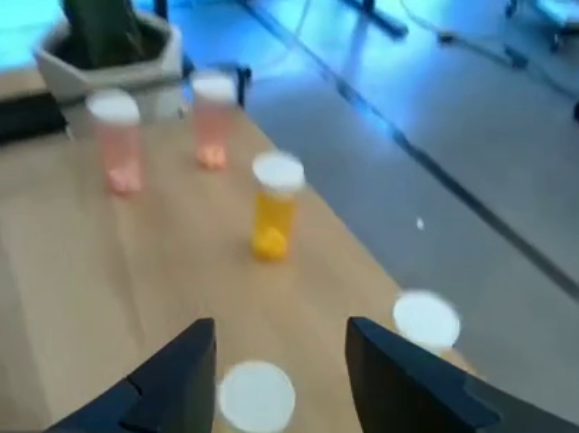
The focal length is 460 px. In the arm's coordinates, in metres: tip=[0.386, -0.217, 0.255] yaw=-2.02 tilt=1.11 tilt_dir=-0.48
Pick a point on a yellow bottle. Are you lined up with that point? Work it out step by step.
Yellow bottle: pixel (250, 413)
Where the gripper would land, going straight down: (266, 429)
Gap right in the image: about -0.005 m
Gap up in the image: about 0.005 m
Image right, in the arm's axes = (cos(yaw), sin(yaw)) = (cos(-2.02), sin(-2.02)) = (-0.434, -0.901)
Image up, in the arm's axes = (-sin(yaw), cos(yaw)) = (0.901, -0.434)
Move = gap right * image right + gap up * image up = -0.005 * (-0.434, -0.901) + 0.005 * (0.901, -0.434) = (0.007, 0.002) m
Target = tip + move = (0.386, -0.217) + (0.007, 0.002) = (0.393, -0.215) m
Length of the move = sqrt(0.007^2 + 0.002^2) = 0.007 m
Lined up (within 0.02 m)? 0.007 < 0.02, so yes
